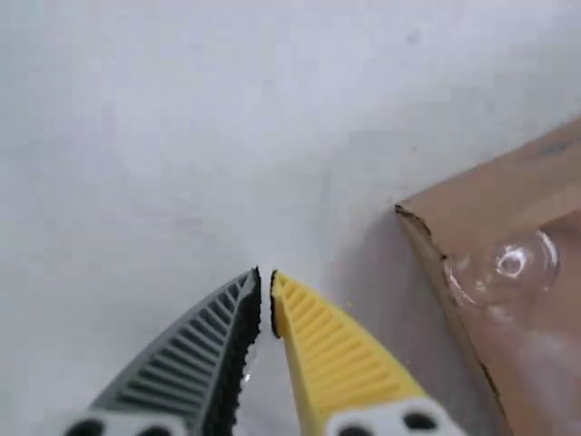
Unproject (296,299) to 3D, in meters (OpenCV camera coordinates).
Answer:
(0.002, 0.023, 0.118)

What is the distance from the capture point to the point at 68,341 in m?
0.148

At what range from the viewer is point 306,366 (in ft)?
0.312

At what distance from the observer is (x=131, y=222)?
14.0cm

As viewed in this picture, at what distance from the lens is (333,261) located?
13.9 cm

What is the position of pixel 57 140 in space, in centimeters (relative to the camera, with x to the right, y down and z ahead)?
(-7.7, -2.6, 13.6)

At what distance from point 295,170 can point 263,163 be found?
0.011 metres

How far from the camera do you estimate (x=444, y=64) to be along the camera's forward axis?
0.127 m

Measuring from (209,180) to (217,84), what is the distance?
1.21 inches

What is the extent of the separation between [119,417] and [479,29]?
0.139m

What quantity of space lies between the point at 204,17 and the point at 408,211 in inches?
3.44

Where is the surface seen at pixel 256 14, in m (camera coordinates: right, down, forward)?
(-0.011, -0.064, 0.128)

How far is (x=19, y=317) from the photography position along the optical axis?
14.8cm

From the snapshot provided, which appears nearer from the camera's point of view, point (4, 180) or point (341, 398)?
point (341, 398)

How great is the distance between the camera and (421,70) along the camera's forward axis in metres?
0.128

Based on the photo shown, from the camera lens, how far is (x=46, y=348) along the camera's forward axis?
0.489ft

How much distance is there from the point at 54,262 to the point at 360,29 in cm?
12.9

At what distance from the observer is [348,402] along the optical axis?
85 millimetres

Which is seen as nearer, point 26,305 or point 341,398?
point 341,398

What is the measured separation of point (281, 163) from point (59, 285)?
3.52 inches

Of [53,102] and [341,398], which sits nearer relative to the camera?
[341,398]
